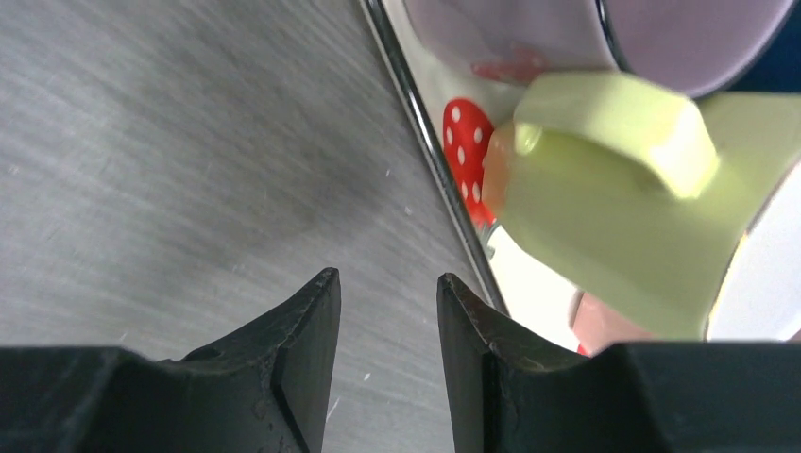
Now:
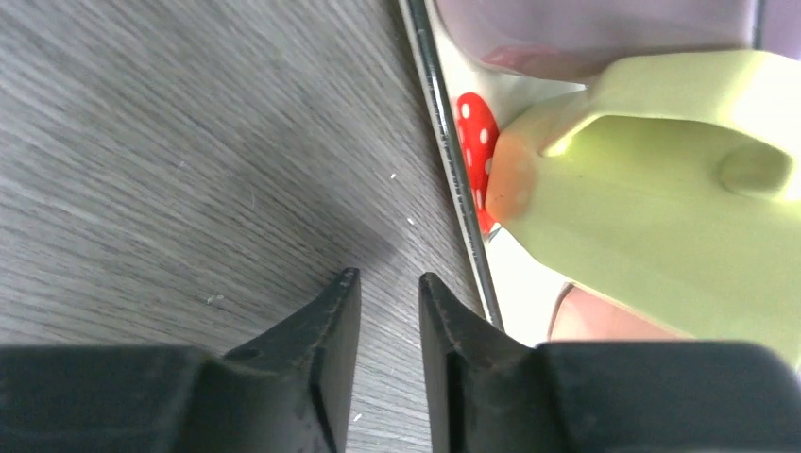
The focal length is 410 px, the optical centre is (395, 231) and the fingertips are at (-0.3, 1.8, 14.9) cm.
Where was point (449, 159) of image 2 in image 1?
[431, 157]
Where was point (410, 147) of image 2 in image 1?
[403, 148]
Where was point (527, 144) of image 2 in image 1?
[505, 144]
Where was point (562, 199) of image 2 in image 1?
[529, 193]
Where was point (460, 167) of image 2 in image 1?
[443, 164]
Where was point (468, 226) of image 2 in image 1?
[458, 216]
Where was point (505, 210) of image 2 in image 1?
[497, 203]
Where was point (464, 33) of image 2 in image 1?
[443, 53]
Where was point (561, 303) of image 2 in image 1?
[579, 305]
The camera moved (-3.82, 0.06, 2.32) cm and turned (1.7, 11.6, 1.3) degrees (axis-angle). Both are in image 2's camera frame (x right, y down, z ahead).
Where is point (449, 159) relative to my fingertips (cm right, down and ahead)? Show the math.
Match in image 1: (431, 157)
Lens distortion: small
With the camera's turn undone = (431, 157) rotated by (-1.7, -11.6, -1.3) degrees = (346, 169)
Parallax in x = 346 - 449 = -103 px
Pixels from centre = 346 - 395 = -49 px
Depth = (focal length * move right - pixels from centre * move ahead) / parallax = (410 * (-3.82) - (-49) * 2.32) / (-103) = (-1566.2 - (-113.68)) / (-103) = -1452.52 / (-103) = 14.1 cm
Right of the camera = (x - centre x) * depth / focal length = (449 - 395) * 14.1 / 410 = 1.9 cm
Down from the camera = (y - centre y) * depth / focal length = (159 - 231) * 14.1 / 410 = -2.5 cm
Offset = (right, down, depth) - fingertips = (1.9, -2.5, 14.1) - (-0.3, 1.8, 14.9) = (2.2, -4.3, -0.8) cm
Between the fingers? no
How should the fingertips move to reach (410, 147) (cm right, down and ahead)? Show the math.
Match in image 1: (403, 148)
Lens distortion: small
With the camera's turn undone = (403, 148) rotated by (-1.7, -11.6, -1.3) degrees = (318, 160)
Parallax in x = 318 - 410 = -92 px
Pixels from centre = 318 - 395 = -77 px
Depth = (focal length * move right - pixels from centre * move ahead) / parallax = (410 * (-3.82) - (-77) * 2.32) / (-92) = (-1566.2 - (-178.64)) / (-92) = -1387.56 / (-92) = 15.1 cm
Right of the camera = (x - centre x) * depth / focal length = (410 - 395) * 15.1 / 410 = 0.6 cm
Down from the camera = (y - centre y) * depth / focal length = (147 - 231) * 15.1 / 410 = -3.1 cm
Offset = (right, down, depth) - fingertips = (0.6, -3.1, 15.1) - (-0.3, 1.8, 14.9) = (0.9, -4.9, 0.2) cm
Between the fingers? no
